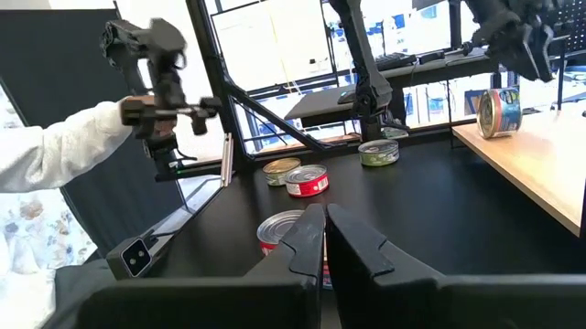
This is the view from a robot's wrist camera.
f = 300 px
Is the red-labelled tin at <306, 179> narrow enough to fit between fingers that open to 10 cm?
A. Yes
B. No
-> A
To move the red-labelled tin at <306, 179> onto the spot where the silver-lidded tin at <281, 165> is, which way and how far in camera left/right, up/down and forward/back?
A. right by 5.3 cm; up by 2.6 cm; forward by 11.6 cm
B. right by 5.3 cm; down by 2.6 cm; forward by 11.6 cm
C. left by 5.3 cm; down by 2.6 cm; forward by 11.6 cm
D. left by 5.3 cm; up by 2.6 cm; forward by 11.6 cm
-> D
